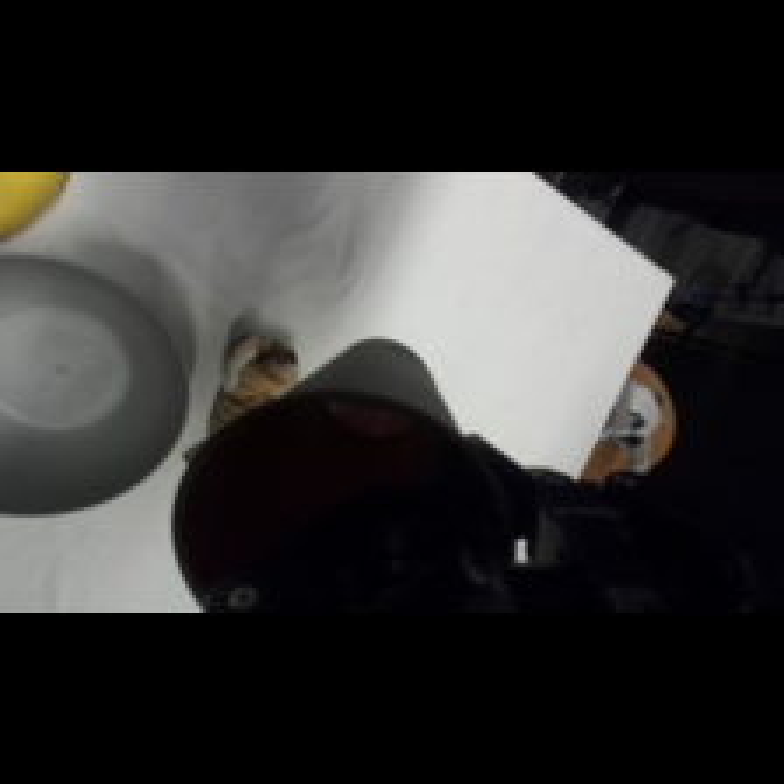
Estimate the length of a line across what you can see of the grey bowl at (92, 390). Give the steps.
Real size: about 16.1 cm
Edge pixels: (94, 278), (94, 505)
Size in the image = 505 - 278 = 227 px
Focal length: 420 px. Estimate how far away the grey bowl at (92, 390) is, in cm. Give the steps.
Depth = focal length * real size / size in the image = 420 * 16.1 / 227 = 29.8 cm
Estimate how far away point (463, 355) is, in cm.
48.5
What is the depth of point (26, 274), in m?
0.274
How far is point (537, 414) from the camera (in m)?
0.574
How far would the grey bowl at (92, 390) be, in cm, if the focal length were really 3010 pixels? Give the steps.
Depth = focal length * real size / size in the image = 3010 * 16.1 / 227 = 213.5 cm
